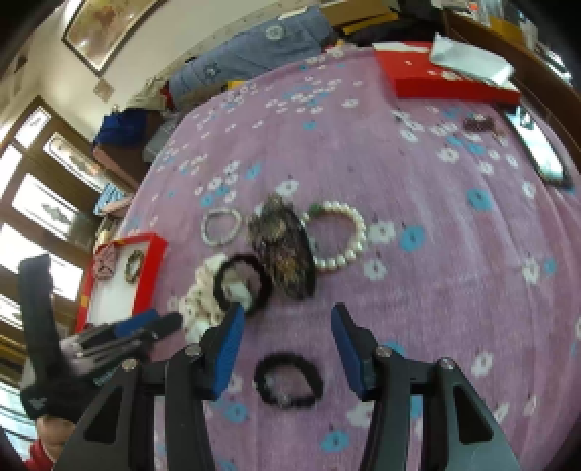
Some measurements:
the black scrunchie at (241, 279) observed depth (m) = 0.198
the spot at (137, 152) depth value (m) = 1.397
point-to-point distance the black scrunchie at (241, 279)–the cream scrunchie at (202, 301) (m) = 0.044
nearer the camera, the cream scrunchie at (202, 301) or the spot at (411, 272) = spot at (411, 272)
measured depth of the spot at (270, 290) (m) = 0.203
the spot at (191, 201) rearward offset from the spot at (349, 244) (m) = 0.134
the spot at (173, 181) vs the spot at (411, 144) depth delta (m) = 0.185
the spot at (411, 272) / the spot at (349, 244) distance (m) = 0.061
